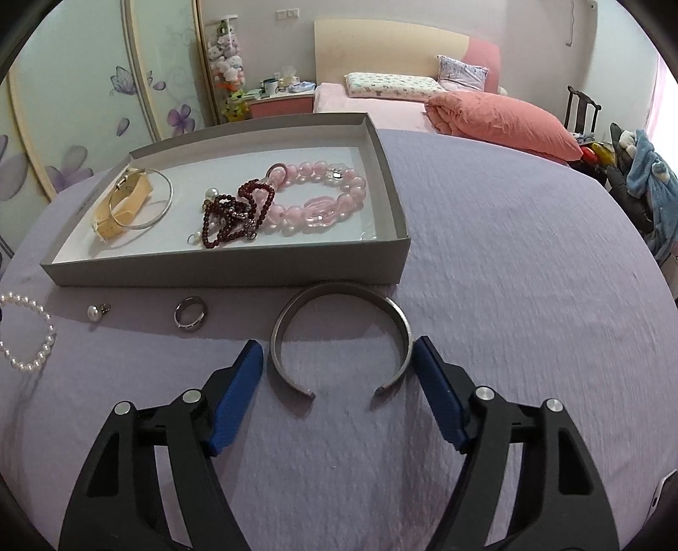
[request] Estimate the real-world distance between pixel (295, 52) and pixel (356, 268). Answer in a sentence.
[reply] It comes to 2.107 m.
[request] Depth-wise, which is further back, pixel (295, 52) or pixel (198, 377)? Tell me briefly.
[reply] Pixel (295, 52), I'd say.
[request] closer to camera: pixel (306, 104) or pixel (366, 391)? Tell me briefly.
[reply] Should be pixel (366, 391).
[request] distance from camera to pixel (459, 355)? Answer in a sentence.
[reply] It's roughly 0.118 m from the lens.
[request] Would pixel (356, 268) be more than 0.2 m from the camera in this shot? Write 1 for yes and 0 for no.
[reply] 0
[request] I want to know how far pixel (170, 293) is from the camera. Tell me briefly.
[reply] Roughly 0.143 m from the viewpoint.
